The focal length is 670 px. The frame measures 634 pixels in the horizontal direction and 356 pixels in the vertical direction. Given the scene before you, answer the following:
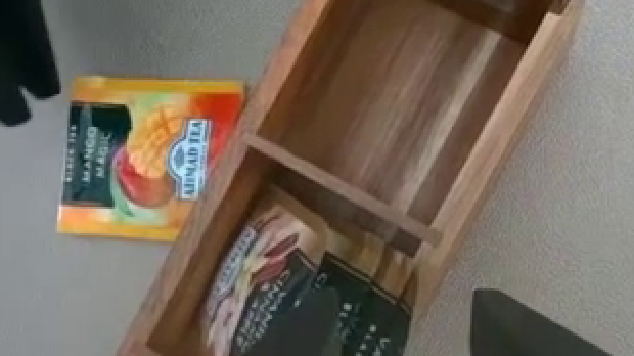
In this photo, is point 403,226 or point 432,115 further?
point 432,115

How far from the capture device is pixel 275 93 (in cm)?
21.6

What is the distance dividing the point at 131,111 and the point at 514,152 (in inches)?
6.08

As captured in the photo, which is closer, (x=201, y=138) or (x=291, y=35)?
(x=291, y=35)

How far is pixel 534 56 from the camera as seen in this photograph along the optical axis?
192mm

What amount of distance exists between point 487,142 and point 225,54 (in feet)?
0.41

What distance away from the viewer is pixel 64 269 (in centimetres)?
28.2

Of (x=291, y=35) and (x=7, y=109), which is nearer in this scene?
(x=291, y=35)

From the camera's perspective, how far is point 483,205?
0.24m

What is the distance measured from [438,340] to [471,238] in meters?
0.04

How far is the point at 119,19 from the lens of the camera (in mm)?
290

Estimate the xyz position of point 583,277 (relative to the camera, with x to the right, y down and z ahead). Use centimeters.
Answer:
(9.3, 3.5, 22.6)

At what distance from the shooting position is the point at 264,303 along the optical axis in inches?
7.55

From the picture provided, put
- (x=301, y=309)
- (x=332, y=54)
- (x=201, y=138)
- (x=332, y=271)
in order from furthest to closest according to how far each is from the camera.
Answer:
(x=201, y=138)
(x=332, y=54)
(x=332, y=271)
(x=301, y=309)

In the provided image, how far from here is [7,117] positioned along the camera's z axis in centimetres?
23.8

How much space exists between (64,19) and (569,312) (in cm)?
24.1

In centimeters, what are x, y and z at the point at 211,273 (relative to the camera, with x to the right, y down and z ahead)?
(-3.3, 3.1, 21.4)

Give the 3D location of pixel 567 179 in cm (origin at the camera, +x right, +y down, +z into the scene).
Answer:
(8.9, 0.0, 23.2)

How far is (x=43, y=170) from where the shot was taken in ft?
0.96

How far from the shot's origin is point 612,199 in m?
0.23

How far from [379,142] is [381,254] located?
65 millimetres

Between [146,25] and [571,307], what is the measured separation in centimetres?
20.4

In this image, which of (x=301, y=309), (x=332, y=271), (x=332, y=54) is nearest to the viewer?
(x=301, y=309)
